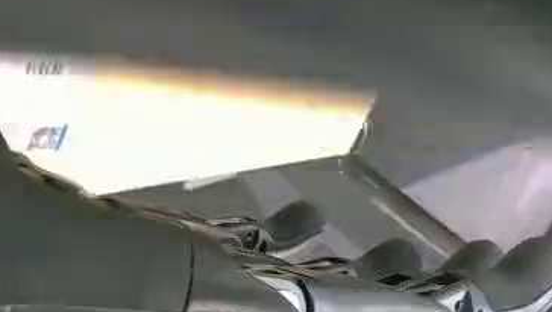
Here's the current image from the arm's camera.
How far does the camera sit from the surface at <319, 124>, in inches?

28.6

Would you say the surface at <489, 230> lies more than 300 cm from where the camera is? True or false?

True

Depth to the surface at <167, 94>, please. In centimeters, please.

53.9

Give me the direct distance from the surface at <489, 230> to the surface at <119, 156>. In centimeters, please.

499.7

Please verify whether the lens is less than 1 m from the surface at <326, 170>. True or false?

False

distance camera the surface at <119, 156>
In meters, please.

0.545

